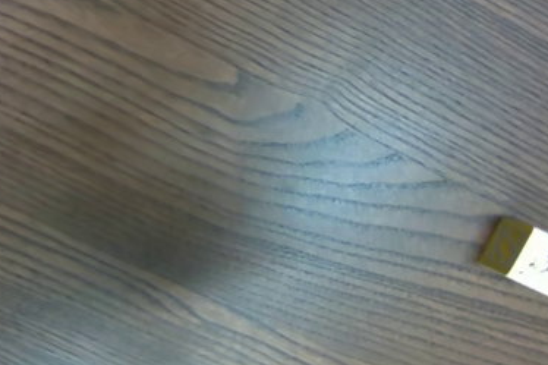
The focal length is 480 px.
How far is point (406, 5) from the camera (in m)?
0.254
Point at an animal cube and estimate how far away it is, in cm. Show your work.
Position in the image: (526, 254)
Endpoints: (517, 281), (541, 230)
Size in pixels = √((541 - 517)² + (281 - 230)²) = 56 px
True size ≈ 3.0 cm
Depth = focal length × true size / size in pixels = 480 × 3.0 / 56 = 25.7 cm
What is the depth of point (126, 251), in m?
0.270
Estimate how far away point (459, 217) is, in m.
0.277
